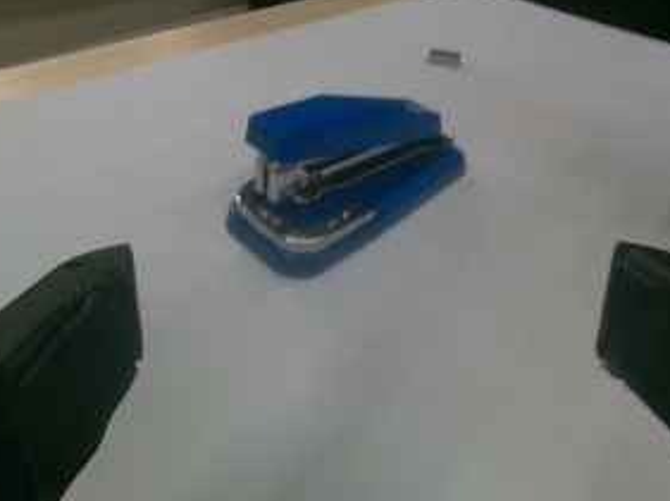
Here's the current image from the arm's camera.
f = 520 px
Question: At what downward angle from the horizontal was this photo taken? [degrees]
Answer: 43

